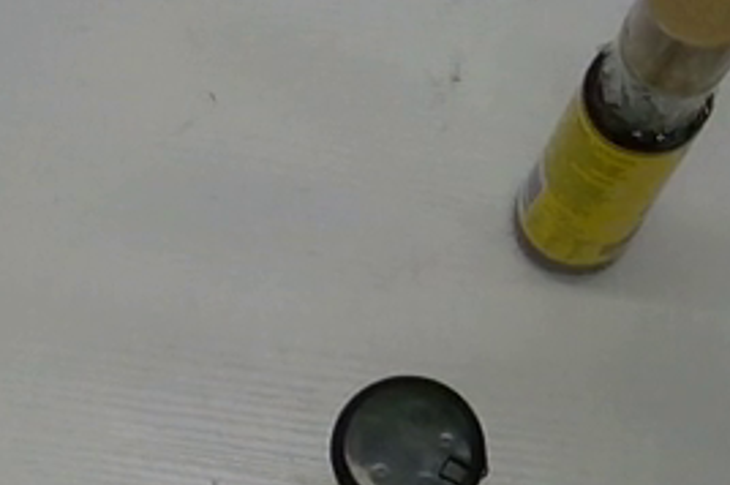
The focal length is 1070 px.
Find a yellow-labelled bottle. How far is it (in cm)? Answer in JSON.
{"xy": [644, 99], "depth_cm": 27.7}
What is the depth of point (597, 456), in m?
0.378
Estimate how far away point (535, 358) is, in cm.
38.7
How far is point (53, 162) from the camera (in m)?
0.416
